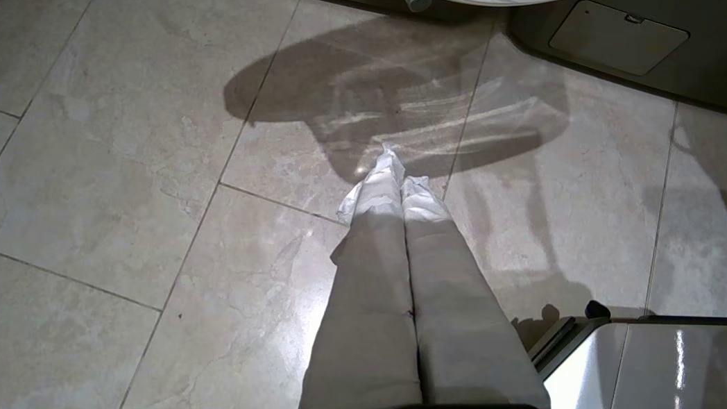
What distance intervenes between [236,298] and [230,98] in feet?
1.071

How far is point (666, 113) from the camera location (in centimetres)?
78.2

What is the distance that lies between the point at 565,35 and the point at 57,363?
2.970 feet

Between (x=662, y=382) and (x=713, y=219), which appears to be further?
(x=713, y=219)

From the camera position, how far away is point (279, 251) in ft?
2.229

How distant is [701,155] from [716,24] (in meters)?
0.230

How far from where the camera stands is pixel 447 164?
0.735m

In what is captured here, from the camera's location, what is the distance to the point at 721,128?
2.556 feet

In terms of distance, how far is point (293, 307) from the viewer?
659 mm

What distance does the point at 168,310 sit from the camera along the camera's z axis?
2.122ft

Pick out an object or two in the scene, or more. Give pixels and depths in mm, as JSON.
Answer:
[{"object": "tiled floor", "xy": [87, 182], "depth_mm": 688}]

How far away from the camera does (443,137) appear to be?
0.748 m

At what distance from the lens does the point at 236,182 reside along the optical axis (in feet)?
2.310

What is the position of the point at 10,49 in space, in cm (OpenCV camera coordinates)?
(-59.2, -25.9, 74.0)

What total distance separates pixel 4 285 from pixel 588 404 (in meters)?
0.769

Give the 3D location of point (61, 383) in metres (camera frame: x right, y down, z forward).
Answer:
(-0.423, 0.250, 0.616)

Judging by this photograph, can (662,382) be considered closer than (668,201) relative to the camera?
Yes

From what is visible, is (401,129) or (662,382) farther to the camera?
(401,129)
